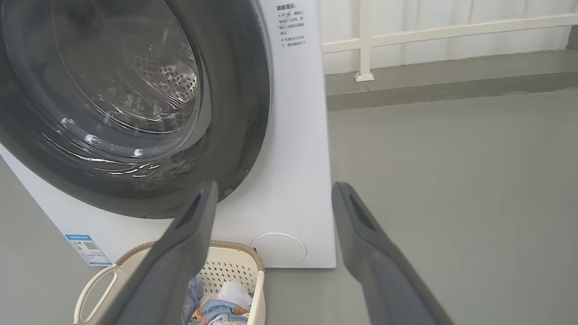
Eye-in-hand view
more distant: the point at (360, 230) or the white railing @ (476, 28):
the white railing @ (476, 28)
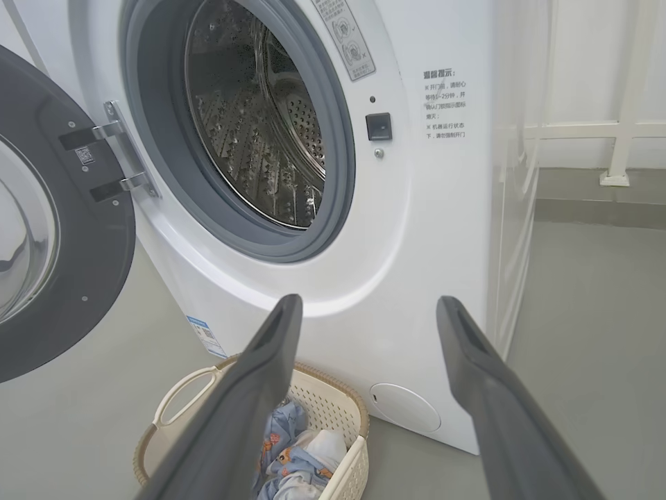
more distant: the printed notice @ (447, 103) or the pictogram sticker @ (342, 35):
the pictogram sticker
